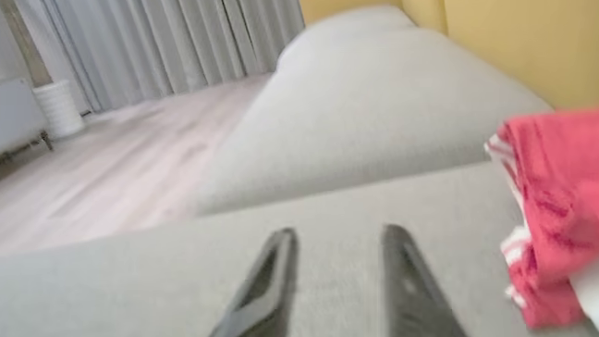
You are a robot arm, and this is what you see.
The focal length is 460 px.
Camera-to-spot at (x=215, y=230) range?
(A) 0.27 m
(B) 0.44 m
B

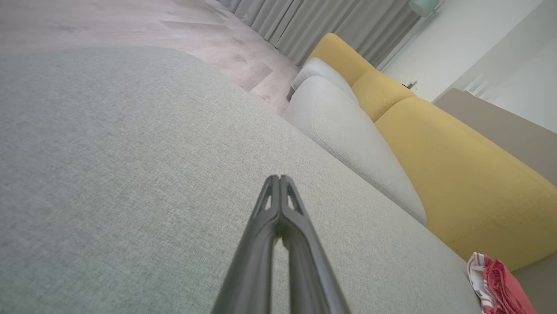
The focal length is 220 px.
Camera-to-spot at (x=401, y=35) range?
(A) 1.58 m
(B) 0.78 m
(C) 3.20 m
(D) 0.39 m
C

